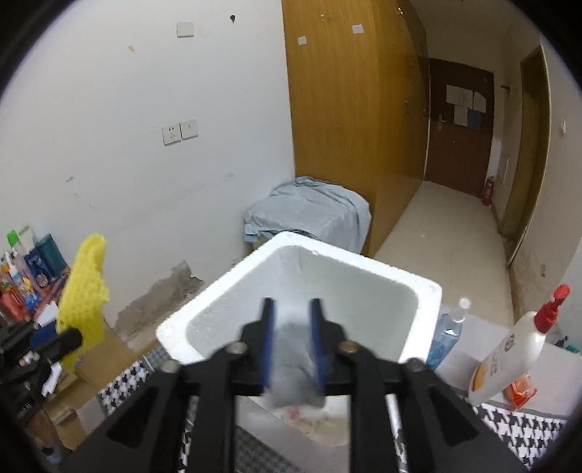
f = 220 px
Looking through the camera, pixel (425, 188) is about 277 centimetres away.
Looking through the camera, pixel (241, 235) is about 131 centimetres away.
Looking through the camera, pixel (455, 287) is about 127 centimetres away.
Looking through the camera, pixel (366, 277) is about 19 centimetres away.
